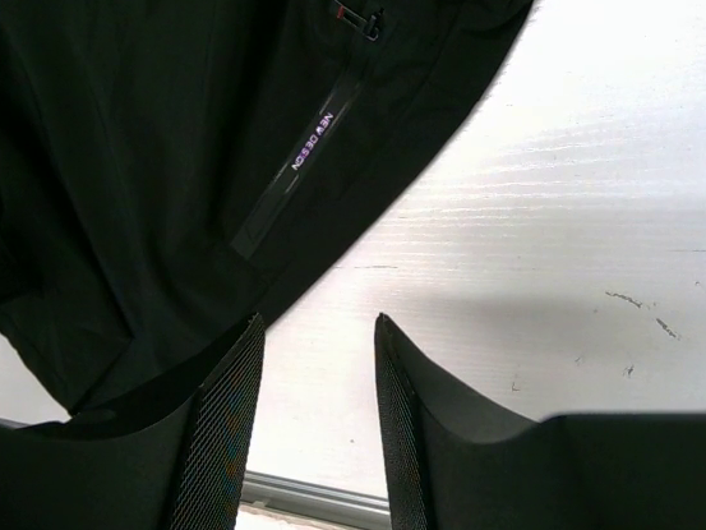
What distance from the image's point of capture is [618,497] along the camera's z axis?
3.1 centimetres

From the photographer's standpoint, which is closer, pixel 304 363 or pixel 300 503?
pixel 304 363

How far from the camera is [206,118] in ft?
0.859

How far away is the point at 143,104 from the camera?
0.902 ft

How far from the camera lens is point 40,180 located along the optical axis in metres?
0.325

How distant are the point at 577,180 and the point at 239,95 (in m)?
0.166

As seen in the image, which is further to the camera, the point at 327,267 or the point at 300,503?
the point at 300,503

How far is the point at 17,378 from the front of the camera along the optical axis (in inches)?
16.85

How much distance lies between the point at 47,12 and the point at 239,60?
12.5 cm

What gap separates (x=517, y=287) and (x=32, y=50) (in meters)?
0.302

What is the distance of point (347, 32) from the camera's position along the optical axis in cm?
22.5

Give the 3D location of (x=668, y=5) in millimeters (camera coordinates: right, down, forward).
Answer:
(116, -95, 186)

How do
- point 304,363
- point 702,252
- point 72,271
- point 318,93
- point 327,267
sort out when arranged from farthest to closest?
point 72,271 → point 304,363 → point 327,267 → point 318,93 → point 702,252

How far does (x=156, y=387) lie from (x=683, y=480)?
81 millimetres

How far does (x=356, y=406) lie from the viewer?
300mm

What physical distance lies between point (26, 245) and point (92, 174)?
0.315ft

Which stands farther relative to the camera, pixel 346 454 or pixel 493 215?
pixel 346 454

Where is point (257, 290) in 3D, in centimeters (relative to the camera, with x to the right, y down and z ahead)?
(-5.6, 1.5, 29.3)

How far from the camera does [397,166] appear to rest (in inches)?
9.45

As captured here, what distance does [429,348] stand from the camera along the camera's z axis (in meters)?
0.268

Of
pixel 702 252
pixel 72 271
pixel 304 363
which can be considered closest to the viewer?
pixel 702 252

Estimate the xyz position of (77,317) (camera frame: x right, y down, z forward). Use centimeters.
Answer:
(-20.4, 3.9, 36.1)

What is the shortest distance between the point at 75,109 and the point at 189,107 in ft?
0.270
